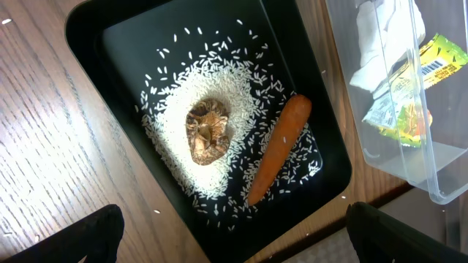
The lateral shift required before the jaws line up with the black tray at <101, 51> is 118 millimeters left.
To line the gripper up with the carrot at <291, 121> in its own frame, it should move 59 millimeters right and 29 millimeters down.
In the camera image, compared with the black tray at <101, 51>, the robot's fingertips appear lower.
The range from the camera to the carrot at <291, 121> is 252 millimeters.
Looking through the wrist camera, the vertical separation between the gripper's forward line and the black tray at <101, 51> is 45 millimeters up.
